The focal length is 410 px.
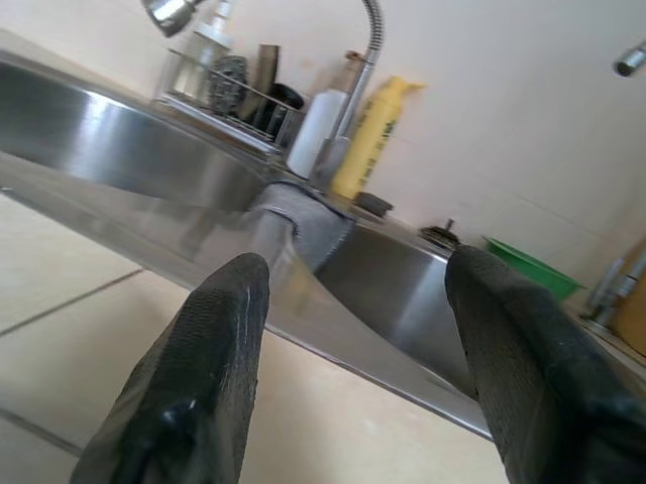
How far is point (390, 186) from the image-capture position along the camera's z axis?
2.090 ft

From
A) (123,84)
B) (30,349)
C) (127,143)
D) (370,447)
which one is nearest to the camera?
(30,349)

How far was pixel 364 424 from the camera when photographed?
131 millimetres

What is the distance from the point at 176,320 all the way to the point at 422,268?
0.489 m

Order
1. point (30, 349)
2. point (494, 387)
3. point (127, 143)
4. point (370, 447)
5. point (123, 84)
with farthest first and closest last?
1. point (123, 84)
2. point (127, 143)
3. point (370, 447)
4. point (30, 349)
5. point (494, 387)

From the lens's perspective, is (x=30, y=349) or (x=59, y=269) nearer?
(x=30, y=349)

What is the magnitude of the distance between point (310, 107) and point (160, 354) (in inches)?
22.04

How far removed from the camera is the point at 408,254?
533 mm

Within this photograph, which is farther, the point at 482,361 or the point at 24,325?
the point at 24,325

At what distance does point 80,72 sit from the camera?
0.600m

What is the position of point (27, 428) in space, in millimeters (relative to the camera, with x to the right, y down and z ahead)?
(-60, 39, 83)

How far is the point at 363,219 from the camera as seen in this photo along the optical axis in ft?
1.748

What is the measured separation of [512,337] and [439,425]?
9.6 cm

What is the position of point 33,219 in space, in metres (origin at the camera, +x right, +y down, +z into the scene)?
(-0.107, -0.006, 0.150)

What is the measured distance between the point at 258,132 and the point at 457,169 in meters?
0.304

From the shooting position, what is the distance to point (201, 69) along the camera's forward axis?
600 millimetres

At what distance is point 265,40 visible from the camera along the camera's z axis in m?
0.615

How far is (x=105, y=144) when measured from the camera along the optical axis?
53.2 cm

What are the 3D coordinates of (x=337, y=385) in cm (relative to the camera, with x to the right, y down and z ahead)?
(0.5, 5.2, 14.4)

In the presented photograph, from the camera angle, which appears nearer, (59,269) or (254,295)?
(254,295)

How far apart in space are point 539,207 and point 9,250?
2.212ft

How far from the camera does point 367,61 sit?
499mm

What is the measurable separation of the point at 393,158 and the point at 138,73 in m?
0.423
